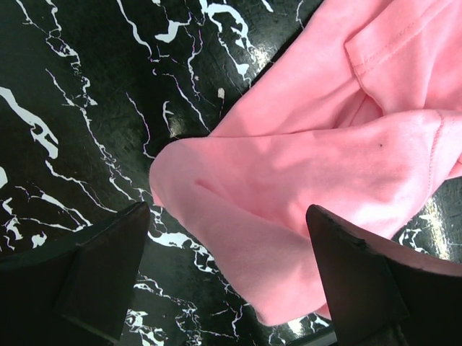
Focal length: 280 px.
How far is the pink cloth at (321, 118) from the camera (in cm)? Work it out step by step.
Real size ≈ 13.8 cm
Opposite edges: (273, 66), (411, 216)
Apparent size = sqrt((411 - 273)^2 + (216 - 66)^2) = 204 px
Distance from the camera = focal length * real size / apparent size = 280 * 13.8 / 204 = 18.9 cm
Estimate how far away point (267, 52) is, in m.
0.18
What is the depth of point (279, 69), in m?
0.18
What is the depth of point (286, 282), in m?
0.16
